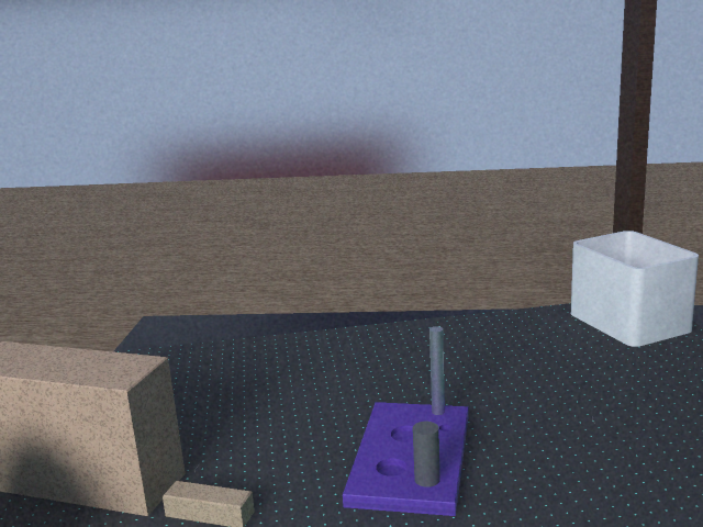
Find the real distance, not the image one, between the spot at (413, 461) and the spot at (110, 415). roughly 7 in
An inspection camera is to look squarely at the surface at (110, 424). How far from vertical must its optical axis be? roughly 90 degrees
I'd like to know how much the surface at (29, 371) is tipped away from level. roughly 0 degrees
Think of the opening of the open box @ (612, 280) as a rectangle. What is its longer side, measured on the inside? roughly 3 in
